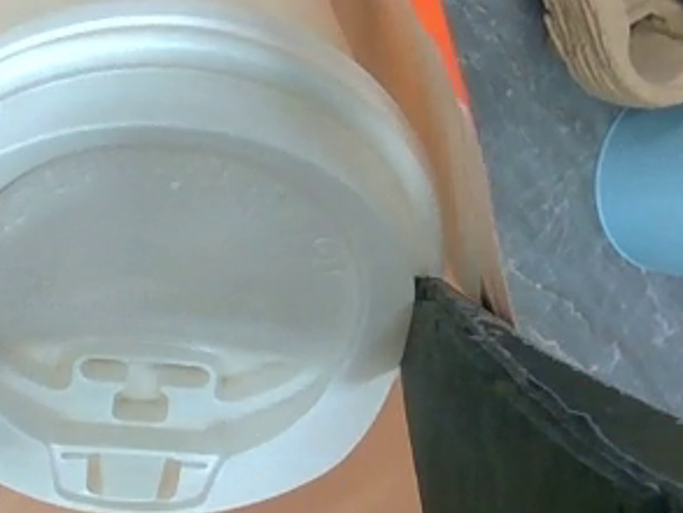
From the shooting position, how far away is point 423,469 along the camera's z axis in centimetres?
14.0

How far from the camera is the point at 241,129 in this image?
12.1 cm

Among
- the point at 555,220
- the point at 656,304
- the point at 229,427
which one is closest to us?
the point at 229,427

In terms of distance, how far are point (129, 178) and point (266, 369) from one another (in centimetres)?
3.8

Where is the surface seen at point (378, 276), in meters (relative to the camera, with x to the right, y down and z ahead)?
(0.004, 0.002, 0.138)

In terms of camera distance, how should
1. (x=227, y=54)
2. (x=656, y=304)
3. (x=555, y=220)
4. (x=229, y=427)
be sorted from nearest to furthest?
1. (x=227, y=54)
2. (x=229, y=427)
3. (x=555, y=220)
4. (x=656, y=304)

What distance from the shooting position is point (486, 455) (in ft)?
0.38

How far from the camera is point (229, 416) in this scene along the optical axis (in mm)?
149

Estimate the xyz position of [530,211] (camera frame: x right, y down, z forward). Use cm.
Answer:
(9.4, -2.4, 54.2)

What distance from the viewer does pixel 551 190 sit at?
1.793 feet

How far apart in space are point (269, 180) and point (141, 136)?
1.7 cm

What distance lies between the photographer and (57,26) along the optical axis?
4.61 inches

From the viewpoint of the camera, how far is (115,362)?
0.14 meters

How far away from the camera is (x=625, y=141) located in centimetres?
54.5

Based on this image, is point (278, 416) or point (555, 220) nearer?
point (278, 416)

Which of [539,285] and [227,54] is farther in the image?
[539,285]

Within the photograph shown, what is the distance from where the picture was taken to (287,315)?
14.1cm

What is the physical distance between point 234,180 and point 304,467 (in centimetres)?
5.3

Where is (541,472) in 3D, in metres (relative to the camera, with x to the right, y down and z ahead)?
(0.018, 0.020, 0.099)

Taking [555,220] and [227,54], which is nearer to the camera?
[227,54]

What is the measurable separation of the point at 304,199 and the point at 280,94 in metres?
0.01

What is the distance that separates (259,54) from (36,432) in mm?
66

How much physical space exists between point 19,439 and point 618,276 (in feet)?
1.56
